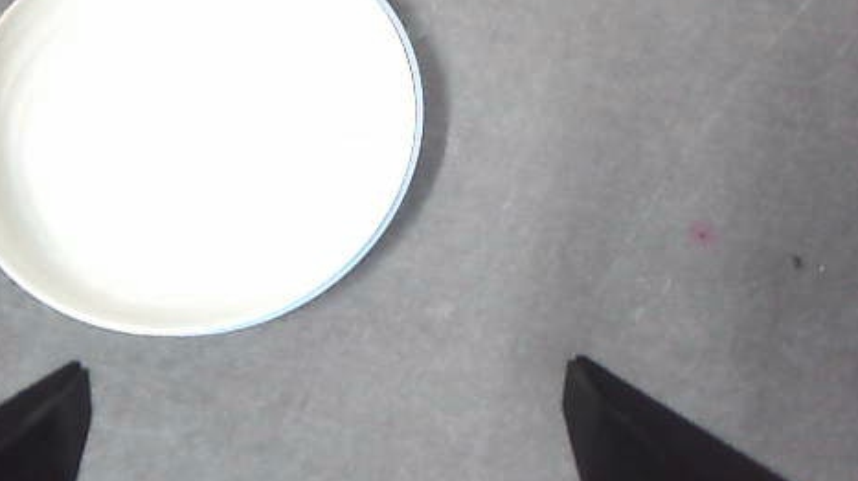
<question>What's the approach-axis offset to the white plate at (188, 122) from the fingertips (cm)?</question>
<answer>About 27.5cm, forward only.</answer>
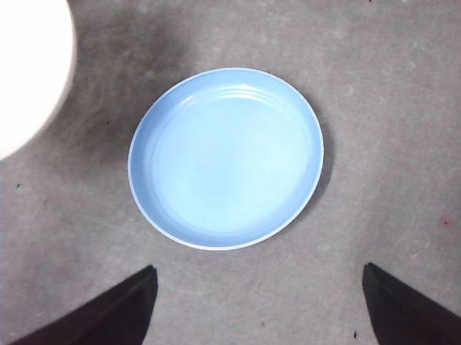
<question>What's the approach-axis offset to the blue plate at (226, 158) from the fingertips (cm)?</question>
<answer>About 26.2cm, forward only.</answer>
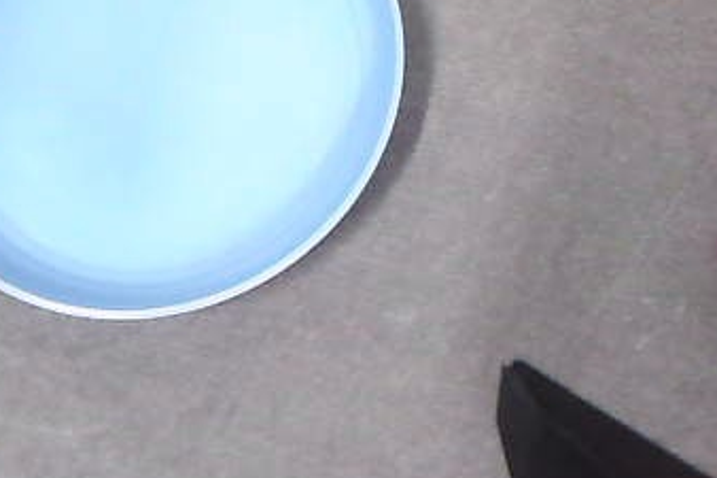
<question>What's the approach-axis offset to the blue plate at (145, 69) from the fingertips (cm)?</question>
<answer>About 26.5cm, forward only.</answer>
